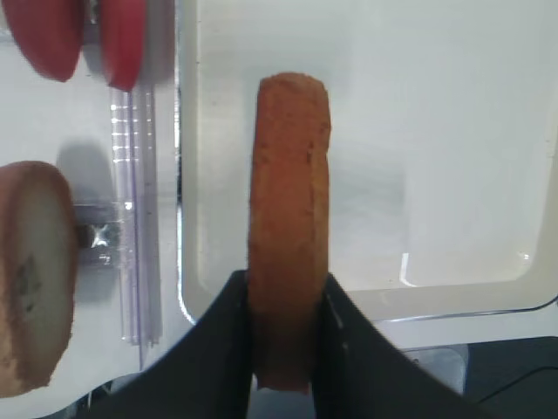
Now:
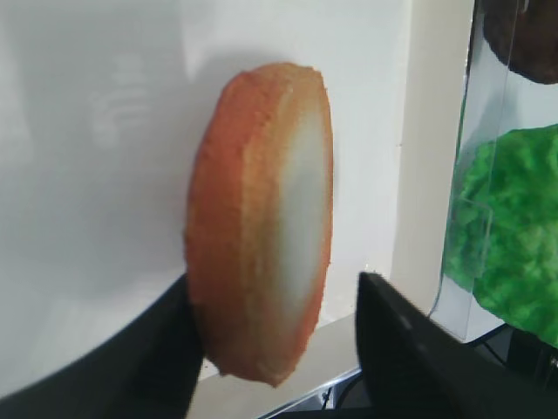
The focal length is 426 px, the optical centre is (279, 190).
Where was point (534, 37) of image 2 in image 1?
out of view
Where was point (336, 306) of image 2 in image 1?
[487, 270]
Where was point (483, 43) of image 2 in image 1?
out of view
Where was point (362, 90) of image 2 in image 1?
[524, 110]
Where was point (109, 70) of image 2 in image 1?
[380, 80]
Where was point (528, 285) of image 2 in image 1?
out of view
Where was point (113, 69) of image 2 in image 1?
[382, 79]
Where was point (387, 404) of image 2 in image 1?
on the gripper
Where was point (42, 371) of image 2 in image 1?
hidden
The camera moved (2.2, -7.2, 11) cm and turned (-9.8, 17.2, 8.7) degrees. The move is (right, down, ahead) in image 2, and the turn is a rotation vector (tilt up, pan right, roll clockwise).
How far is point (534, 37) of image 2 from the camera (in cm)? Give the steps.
Match in image 1: out of view, so can't triangulate
Estimated depth ≈ 16.7 cm
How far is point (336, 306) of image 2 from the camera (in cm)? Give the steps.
Match in image 1: (487, 270)
Lens distortion: small
Corrected for the turn = (487, 270) rotated by (9.8, -17.2, -8.7) degrees = (347, 172)
Disparity in y = 172 − 306 = -134 px
Pixels from centre = 172 − 190 = -18 px
Depth = (focal length × move down − pixels from centre × move ahead) ÷ disparity = (426 × (-7.2) − (-18) × 11) ÷ (-134) = (-3067.2 − (-198)) ÷ (-134) = -2869.2 ÷ (-134) = 21.4 cm
